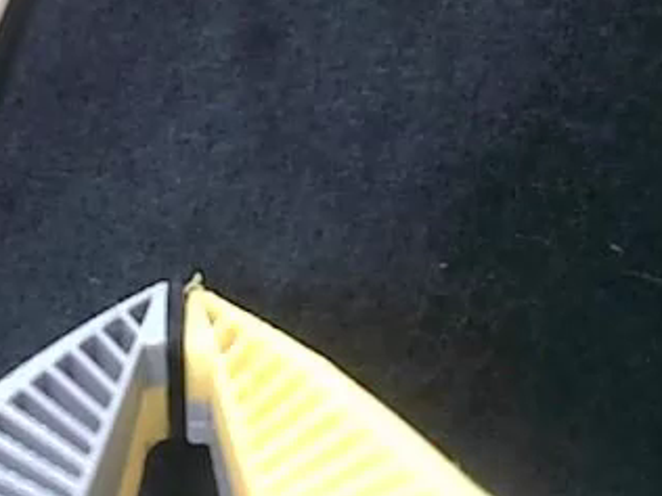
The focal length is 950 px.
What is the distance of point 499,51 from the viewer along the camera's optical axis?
147 millimetres

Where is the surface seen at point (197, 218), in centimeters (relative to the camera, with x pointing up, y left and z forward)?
(0.5, 2.1, 15.0)

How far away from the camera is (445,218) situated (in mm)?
148

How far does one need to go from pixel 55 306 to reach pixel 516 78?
0.266 ft

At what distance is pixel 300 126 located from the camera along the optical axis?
0.15 m

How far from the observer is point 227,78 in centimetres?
14.8

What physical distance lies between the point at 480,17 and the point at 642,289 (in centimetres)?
4.7

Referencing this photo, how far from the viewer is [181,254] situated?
0.15 meters

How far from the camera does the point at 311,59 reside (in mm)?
147

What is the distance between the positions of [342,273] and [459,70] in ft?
0.12

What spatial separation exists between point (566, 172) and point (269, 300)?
0.161 ft

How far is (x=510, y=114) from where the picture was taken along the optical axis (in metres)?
0.15

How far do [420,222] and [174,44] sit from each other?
4.8 cm

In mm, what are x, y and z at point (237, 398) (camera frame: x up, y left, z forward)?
(-17, 11, 109)

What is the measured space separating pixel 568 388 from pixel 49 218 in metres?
0.09

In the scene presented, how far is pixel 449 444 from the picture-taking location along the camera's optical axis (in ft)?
0.49

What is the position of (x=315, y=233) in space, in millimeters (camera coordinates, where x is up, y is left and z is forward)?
(2, 2, 148)

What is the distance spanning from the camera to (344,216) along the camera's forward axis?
0.15m
